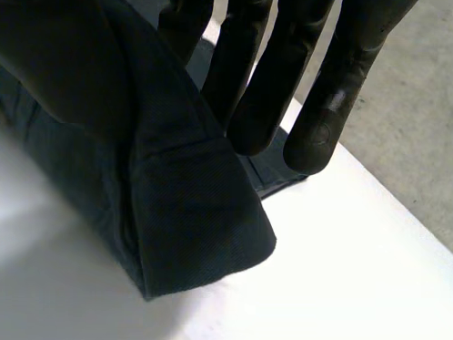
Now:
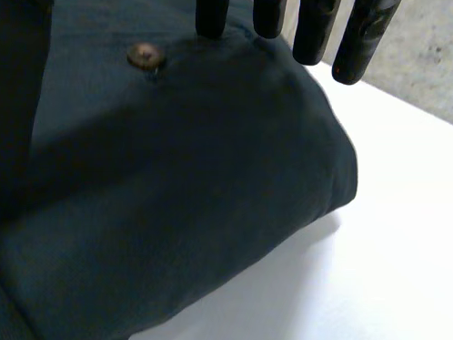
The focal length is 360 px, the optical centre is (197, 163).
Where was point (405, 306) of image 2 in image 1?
[303, 268]
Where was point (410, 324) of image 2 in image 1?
[304, 277]
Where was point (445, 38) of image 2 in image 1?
[368, 94]
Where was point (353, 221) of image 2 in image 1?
[282, 212]
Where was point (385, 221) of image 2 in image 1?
[301, 216]
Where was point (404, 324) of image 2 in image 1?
[301, 276]
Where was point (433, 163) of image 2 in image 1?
[337, 184]
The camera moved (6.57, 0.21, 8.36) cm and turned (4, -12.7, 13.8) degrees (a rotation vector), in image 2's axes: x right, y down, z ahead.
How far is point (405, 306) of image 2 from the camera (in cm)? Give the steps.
Match in image 1: (303, 268)
Lens distortion: small
Without the rotation = (303, 268) rotated by (-4, 12.7, -13.8) degrees = (430, 266)
Parallax in y = 266 - 306 = -40 px
Pixels from centre = 266 - 163 = 103 px
Depth = (focal length * move down - pixels from centre * move ahead) / parallax = (360 * 0.21 - 103 * 8.36) / (-40) = (75.6 - 861.08) / (-40) = -785.48 / (-40) = 19.6 cm
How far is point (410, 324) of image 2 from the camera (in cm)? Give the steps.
Match in image 1: (304, 277)
Lens distortion: small
Without the rotation = (304, 277) rotated by (-4, 12.7, -13.8) degrees = (434, 276)
Parallax in y = 276 - 324 = -48 px
Pixels from centre = 276 - 163 = 113 px
Depth = (focal length * move down - pixels from centre * move ahead) / parallax = (360 * 0.21 - 113 * 8.36) / (-48) = (75.6 - 944.68) / (-48) = -869.08 / (-48) = 18.1 cm
